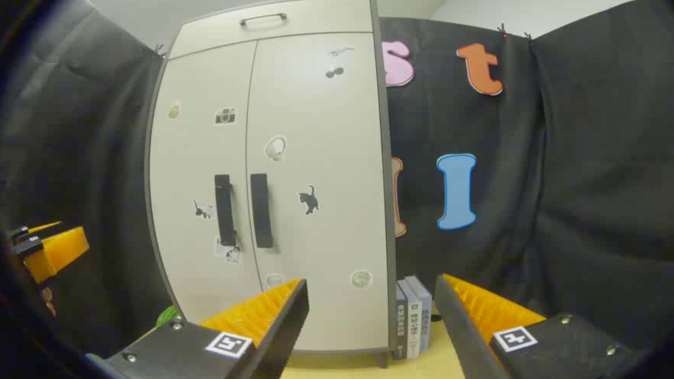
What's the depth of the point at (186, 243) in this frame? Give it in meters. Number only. 0.447
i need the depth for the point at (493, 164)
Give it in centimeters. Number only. 76.8
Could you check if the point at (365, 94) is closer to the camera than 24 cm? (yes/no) no
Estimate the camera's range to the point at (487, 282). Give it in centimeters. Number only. 85.7
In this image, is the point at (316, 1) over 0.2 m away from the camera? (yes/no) yes
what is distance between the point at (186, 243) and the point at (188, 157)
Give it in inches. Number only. 8.0
